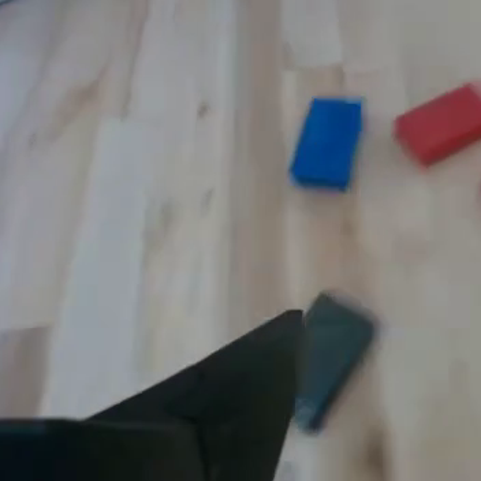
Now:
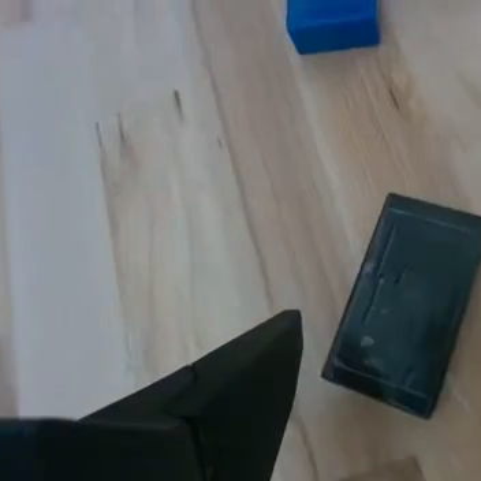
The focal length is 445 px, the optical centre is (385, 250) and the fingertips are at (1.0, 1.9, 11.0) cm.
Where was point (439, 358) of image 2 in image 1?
[325, 400]
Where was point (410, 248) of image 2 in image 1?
[321, 329]
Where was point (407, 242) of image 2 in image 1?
[320, 325]
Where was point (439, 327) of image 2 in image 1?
[328, 381]
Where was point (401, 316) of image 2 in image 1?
[314, 367]
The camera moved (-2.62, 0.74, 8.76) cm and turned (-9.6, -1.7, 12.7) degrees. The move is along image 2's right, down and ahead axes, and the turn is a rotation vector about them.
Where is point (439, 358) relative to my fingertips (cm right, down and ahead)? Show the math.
Same point in image 1: (325, 400)
Lens distortion: small
With the camera's turn undone = (325, 400) rotated by (9.6, 1.7, -12.7) degrees = (365, 329)
Shift in x = 365 - 439 = -74 px
Pixels from centre = 365 - 385 = -20 px
Depth = (focal length × move right - pixels from centre × move ahead) / shift = (445 × (-2.62) - (-20) × 8.76) / (-74) = (-1165.9 - (-175.2)) / (-74) = -990.7 / (-74) = 13.4 cm
Right of the camera = (x - centre x) × depth / focal length = (439 - 385) × 13.4 / 445 = 1.6 cm
Down from the camera = (y - centre y) × depth / focal length = (358 - 250) × 13.4 / 445 = 3.3 cm
Offset = (right, down, depth) - fingertips = (1.6, 3.3, 13.4) - (1.0, 1.9, 11.0) = (0.6, 1.4, 2.4) cm
If I closed now, would that point be between the fingertips? no
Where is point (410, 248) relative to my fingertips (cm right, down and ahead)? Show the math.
Same point in image 1: (321, 329)
Lens distortion: small
With the camera's turn undone = (321, 329) rotated by (9.6, 1.7, -12.7) degrees = (346, 264)
Shift in x = 346 - 410 = -64 px
Pixels from centre = 346 - 385 = -39 px
Depth = (focal length × move right - pixels from centre × move ahead) / shift = (445 × (-2.62) - (-39) × 8.76) / (-64) = (-1165.9 - (-341.64)) / (-64) = -824.26 / (-64) = 12.9 cm
Right of the camera = (x - centre x) × depth / focal length = (410 - 385) × 12.9 / 445 = 0.7 cm
Down from the camera = (y - centre y) × depth / focal length = (248 - 250) × 12.9 / 445 = -0.1 cm
Offset = (right, down, depth) - fingertips = (0.7, -0.1, 12.9) - (1.0, 1.9, 11.0) = (-0.3, -2.0, 1.9) cm
If I closed now, would that point be between the fingertips? no
